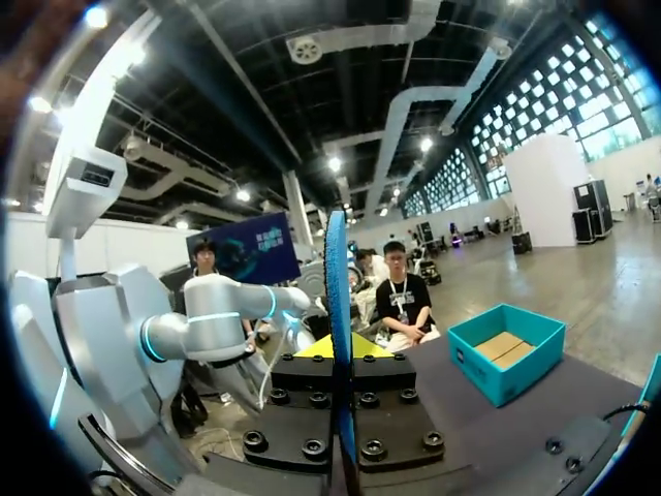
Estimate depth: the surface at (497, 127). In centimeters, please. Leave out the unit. 479.2
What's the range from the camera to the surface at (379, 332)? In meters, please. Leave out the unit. 2.886
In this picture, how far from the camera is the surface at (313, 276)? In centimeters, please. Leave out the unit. 333.6
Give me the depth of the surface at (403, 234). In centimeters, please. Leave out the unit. 690.4
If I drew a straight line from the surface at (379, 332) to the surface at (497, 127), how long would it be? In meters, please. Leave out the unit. 7.017
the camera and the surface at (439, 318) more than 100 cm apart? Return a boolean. true
